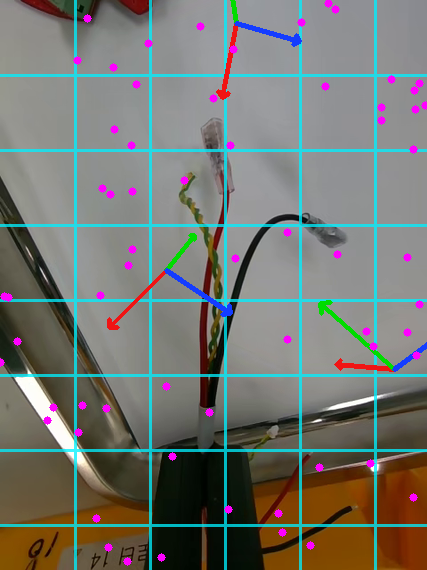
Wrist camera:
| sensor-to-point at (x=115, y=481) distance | 0.19m. |
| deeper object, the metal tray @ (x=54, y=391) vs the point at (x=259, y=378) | The point at (x=259, y=378). |
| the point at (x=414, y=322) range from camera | 0.17m. |
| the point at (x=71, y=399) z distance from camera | 0.17m. |
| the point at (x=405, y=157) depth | 0.14m. |
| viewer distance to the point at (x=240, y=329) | 0.17m. |
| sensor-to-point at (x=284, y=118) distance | 0.13m. |
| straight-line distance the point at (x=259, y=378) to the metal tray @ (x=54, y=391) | 0.10m. |
